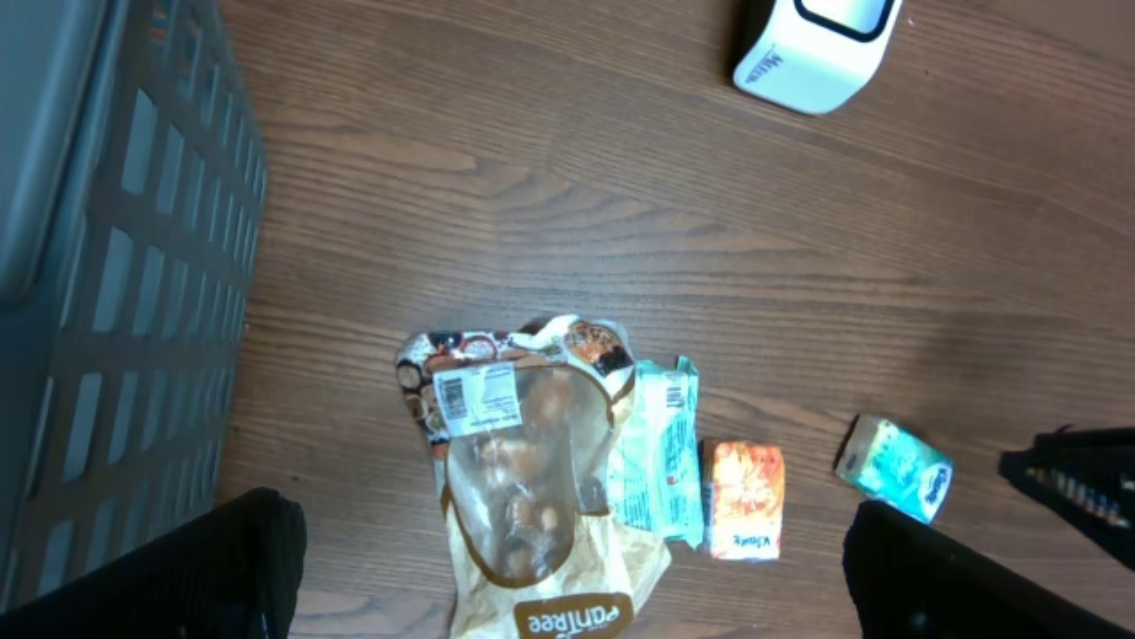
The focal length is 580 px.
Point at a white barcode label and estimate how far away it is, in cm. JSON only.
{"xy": [474, 391], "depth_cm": 33.8}
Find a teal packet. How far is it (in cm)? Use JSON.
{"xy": [900, 471], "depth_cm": 40.5}
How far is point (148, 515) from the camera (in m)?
0.205
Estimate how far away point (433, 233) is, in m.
0.373
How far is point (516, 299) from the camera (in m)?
0.384
